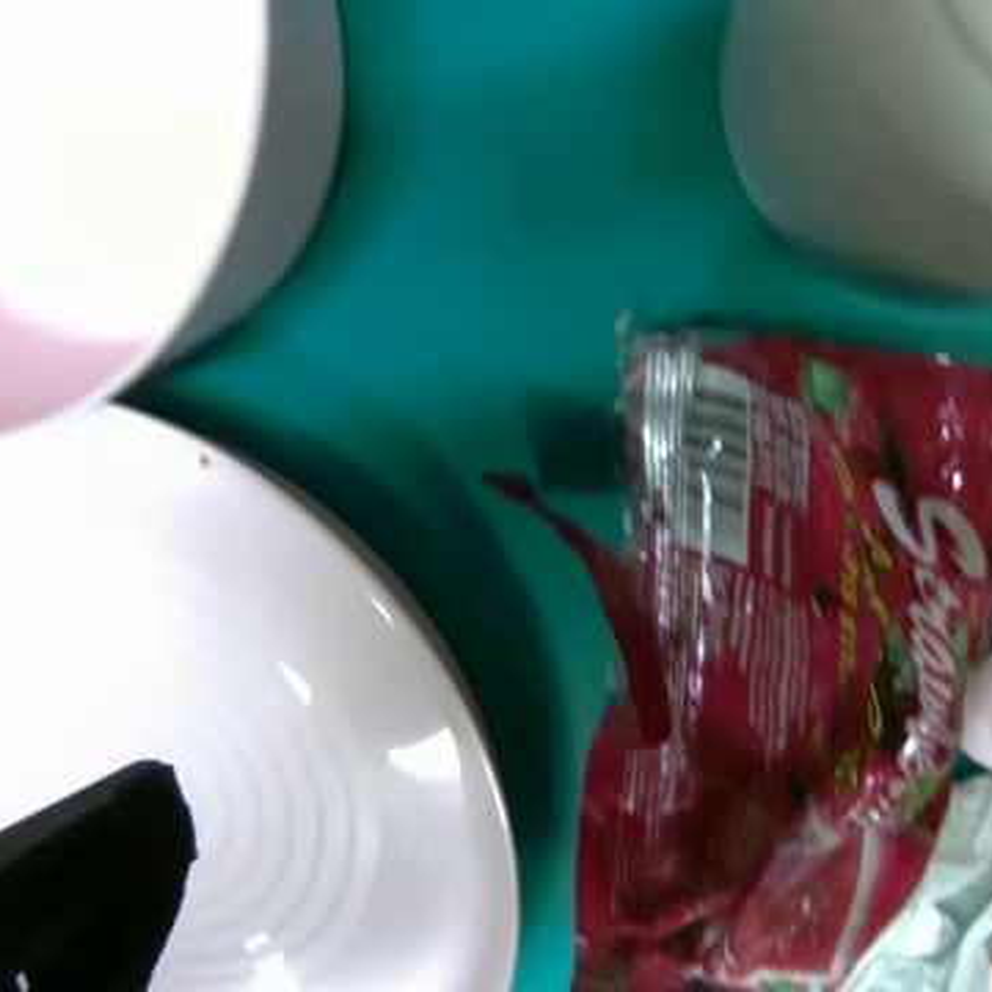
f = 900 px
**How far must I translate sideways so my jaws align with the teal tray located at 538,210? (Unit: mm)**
13 millimeters to the left

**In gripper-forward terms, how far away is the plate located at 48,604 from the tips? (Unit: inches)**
approx. 3.5 inches

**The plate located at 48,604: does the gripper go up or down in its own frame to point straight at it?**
down

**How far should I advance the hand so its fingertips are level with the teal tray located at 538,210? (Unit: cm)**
approx. 9.0 centimeters

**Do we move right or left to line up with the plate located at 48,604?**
left

